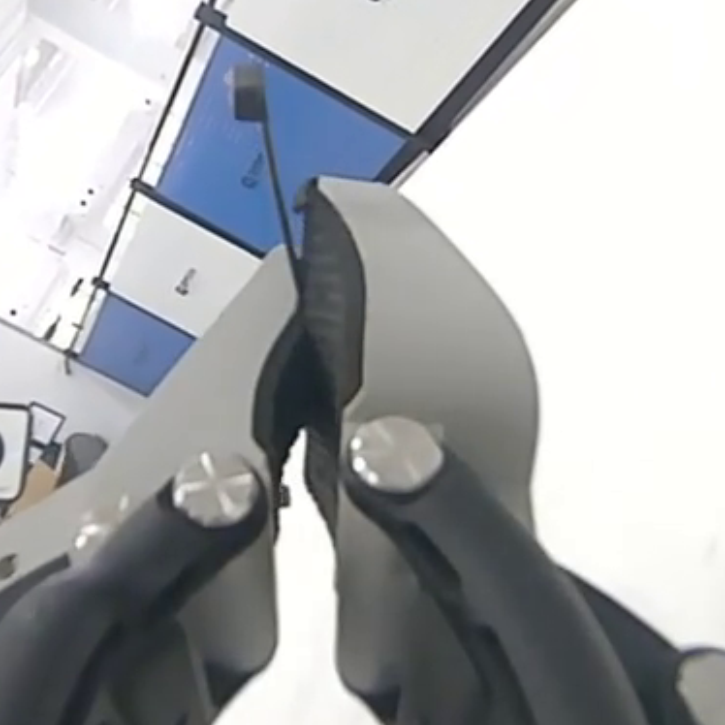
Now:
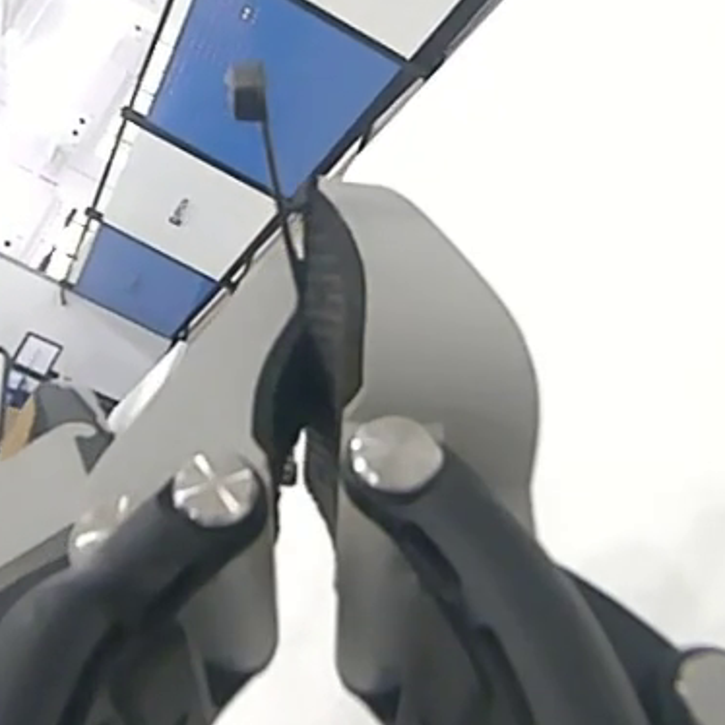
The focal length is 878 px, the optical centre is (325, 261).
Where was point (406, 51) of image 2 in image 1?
[409, 126]
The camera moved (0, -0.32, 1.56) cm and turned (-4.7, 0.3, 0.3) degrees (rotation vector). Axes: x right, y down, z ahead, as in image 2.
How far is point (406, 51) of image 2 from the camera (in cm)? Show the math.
Match in image 1: (409, 126)
Lens distortion: small
With the camera's turn undone = (409, 126) rotated by (4.7, -0.3, -0.3) degrees = (405, 51)
Disparity in x = 405 − 406 = -1 px, too small to triangulate
Estimated depth ≈ 339.6 cm
